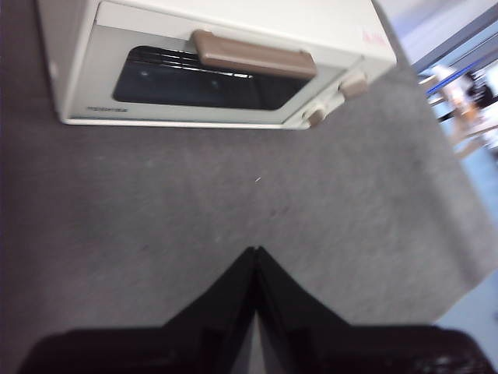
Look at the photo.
### Give me the side offset to the handle @ (219, 52), measured from the fingertips. (in cm) Answer in JSON. Use signs: + is right.
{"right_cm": -3.1}

### How far should I advance the hand so its fingertips are level with the handle @ (219, 52) (cm)? Answer in JSON.
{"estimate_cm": 21.6}

### Vertical offset of the handle @ (219, 52) w.r.t. gripper axis, end-effector frame. (in cm) Answer in JSON. Positive means down.
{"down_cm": -7.3}

